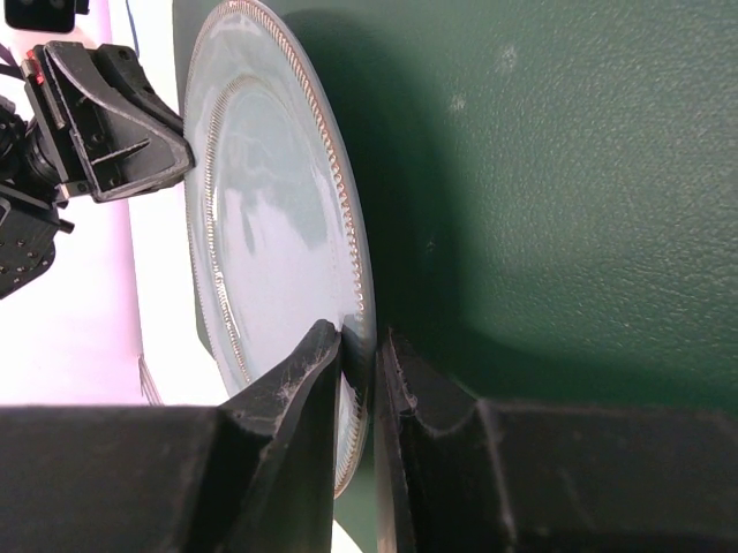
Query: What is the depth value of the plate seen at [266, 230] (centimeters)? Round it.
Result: 23cm
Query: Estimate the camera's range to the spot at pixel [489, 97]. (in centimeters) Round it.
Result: 12cm
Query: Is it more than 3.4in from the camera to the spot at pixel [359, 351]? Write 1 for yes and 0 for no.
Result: 1
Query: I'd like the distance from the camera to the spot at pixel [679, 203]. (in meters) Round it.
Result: 0.09m
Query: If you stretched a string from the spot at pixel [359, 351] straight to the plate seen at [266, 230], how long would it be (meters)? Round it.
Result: 0.12m
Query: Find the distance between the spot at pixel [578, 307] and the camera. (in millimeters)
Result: 111mm
